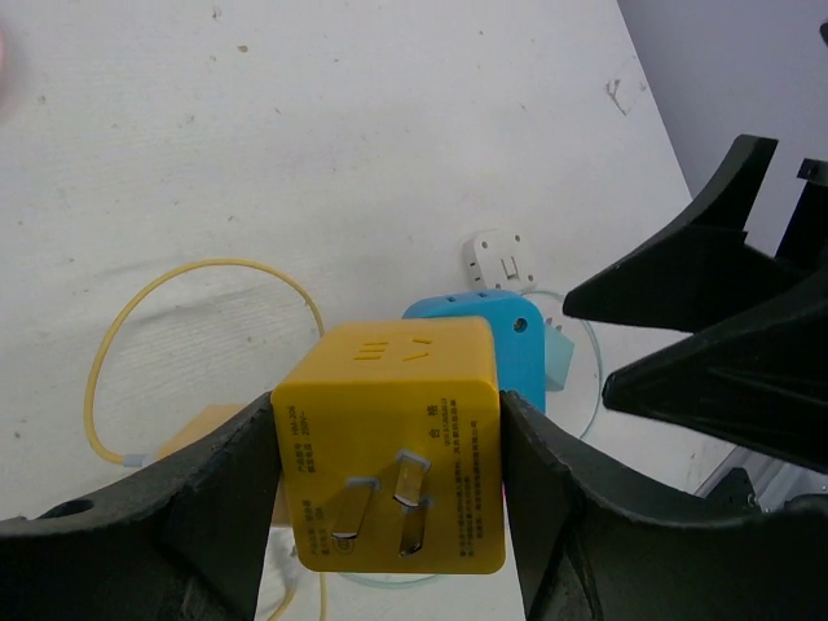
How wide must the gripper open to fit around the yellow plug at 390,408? 5.6 centimetres
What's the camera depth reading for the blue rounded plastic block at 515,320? 19.4 centimetres
